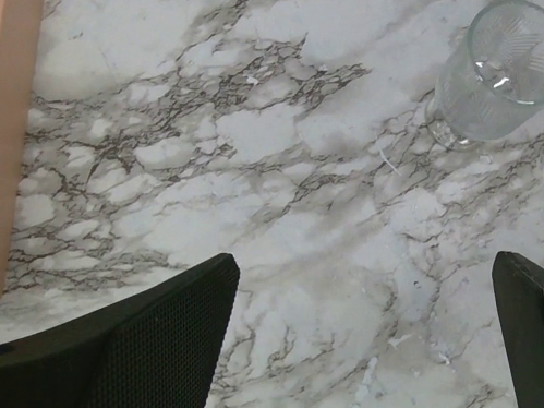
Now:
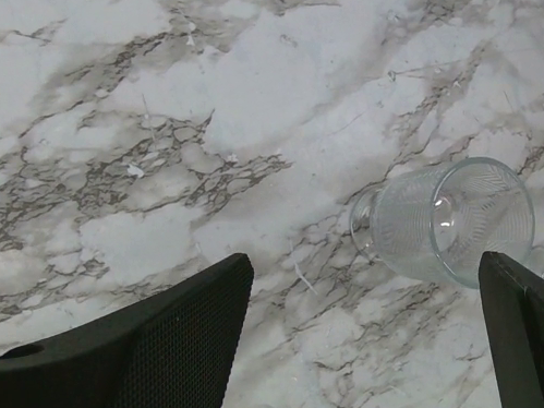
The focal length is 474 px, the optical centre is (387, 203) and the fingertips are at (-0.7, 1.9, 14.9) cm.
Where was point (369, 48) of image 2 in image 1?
out of view
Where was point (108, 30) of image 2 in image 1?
out of view
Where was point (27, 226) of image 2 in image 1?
[182, 120]
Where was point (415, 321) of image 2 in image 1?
[495, 203]
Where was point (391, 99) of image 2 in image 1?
[454, 15]
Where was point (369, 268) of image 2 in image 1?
[446, 155]
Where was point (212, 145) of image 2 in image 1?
[307, 59]
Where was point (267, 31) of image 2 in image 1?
out of view
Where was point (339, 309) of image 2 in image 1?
[422, 189]
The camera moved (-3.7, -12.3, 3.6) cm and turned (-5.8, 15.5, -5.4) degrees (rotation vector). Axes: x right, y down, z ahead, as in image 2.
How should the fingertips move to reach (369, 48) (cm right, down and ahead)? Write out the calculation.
Same point in image 1: out of view, so can't triangulate
Estimated depth ≈ 34.3 cm
Right of the camera = (x - centre x) * depth / focal length = (369 - 387) * 34.3 / 474 = -1.3 cm
Down from the camera = (y - centre y) * depth / focal length = (48 - 203) * 34.3 / 474 = -11.2 cm
From the fingertips = (right, down, depth) - fingertips = (-1.3, -11.2, 34.3) - (-0.7, 1.9, 14.9) = (-0.6, -13.1, 19.4) cm
Between the fingers? no
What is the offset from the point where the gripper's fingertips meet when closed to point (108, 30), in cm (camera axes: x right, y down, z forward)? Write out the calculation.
Same point in image 1: out of view, so can't triangulate
Estimated depth ≈ 27.0 cm
Right of the camera ≈ -16.1 cm
Down from the camera ≈ -10.0 cm
From the fingertips = (right, down, depth) - fingertips = (-16.1, -10.0, 27.0) - (-0.7, 1.9, 14.9) = (-15.4, -11.9, 12.1) cm
Between the fingers? no
